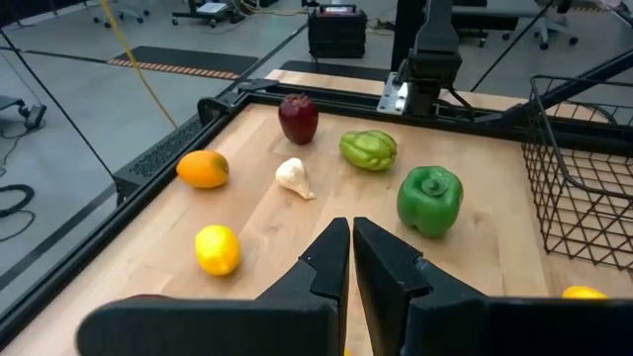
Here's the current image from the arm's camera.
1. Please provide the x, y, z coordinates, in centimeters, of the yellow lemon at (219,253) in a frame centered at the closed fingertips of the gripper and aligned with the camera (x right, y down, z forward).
(-12.3, 6.3, 25.2)
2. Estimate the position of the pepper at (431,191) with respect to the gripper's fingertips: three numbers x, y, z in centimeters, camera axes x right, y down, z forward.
(12.5, -0.7, 27.4)
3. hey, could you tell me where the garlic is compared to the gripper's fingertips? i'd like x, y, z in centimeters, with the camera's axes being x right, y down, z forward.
(-5.1, -2.5, 36.3)
